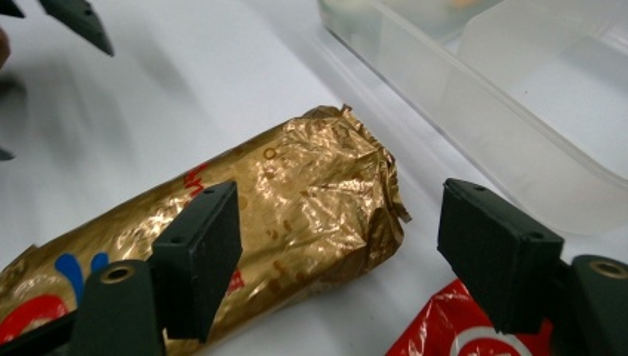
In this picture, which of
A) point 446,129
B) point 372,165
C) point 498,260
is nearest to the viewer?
point 498,260

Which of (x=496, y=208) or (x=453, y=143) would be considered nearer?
(x=496, y=208)

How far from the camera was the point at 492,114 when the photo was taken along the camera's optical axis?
0.418 ft

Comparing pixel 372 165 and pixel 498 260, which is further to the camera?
pixel 372 165

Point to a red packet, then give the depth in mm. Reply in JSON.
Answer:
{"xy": [458, 327], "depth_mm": 102}

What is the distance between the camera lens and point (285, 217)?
128 millimetres

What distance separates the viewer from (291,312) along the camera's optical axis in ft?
0.457

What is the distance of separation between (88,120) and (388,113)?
0.644 feet

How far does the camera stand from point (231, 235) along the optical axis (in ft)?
0.279

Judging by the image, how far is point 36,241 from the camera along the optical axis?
0.561 ft

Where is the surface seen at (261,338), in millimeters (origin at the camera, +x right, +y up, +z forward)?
(-22, -67, 135)

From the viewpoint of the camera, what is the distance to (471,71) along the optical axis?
126mm

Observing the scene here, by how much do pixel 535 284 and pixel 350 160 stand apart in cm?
8.0

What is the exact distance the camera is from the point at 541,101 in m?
0.181

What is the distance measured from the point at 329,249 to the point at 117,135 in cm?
16.4

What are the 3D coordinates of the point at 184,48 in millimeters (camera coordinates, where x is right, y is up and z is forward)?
(-97, 99, 242)

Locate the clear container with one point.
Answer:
(519,111)

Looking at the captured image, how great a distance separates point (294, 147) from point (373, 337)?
86mm

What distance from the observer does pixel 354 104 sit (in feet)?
0.643
